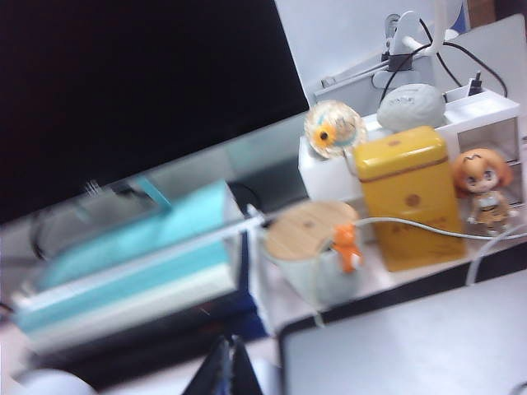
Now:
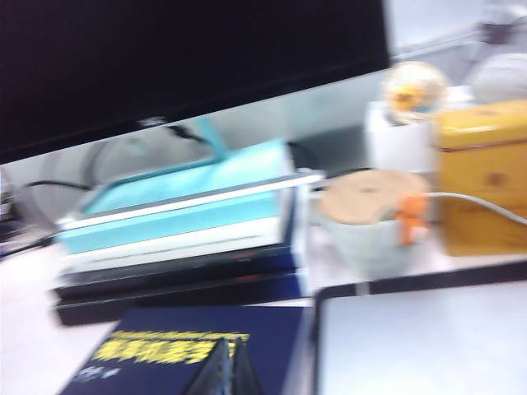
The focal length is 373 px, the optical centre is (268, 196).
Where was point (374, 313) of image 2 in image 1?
[328, 341]
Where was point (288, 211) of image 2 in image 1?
[238, 254]
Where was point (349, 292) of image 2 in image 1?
[306, 326]
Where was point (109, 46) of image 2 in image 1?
[38, 126]
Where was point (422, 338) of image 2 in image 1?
[371, 359]
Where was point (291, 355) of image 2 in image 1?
out of view
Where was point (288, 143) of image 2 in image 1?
[230, 184]
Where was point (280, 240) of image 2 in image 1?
[235, 284]
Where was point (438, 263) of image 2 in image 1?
[381, 281]
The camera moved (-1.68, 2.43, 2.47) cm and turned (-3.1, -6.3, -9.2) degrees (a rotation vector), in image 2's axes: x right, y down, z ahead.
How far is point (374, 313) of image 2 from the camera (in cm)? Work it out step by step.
Match in image 1: (328, 341)
Lens distortion: small
Corrected for the turn = (328, 341) rotated by (3.1, 6.3, 9.2) degrees = (347, 332)
Disparity in x = 347 − 374 = -27 px
Pixels from centre = 347 − 268 = 79 px
Depth = (focal length × move right − pixels from centre × move ahead) / disparity = (373 × (-1.68) − 79 × 2.47) / (-27) = (-626.64 − 195.13) / (-27) = -821.77 / (-27) = 30.4 cm
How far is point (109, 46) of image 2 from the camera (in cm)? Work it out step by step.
Match in image 1: (38, 126)
Lens distortion: small
Corrected for the turn = (38, 126) rotated by (3.1, 6.3, 9.2) degrees = (103, 78)
Disparity in y = 78 − 46 = 32 px
Pixels from centre = 78 − 196 = -118 px
Depth = (focal length × move down − pixels from centre × move ahead) / disparity = (373 × 2.43 − (-118) × 2.47) / 32 = (906.39 − (-291.46)) / 32 = 1197.85 / 32 = 37.4 cm
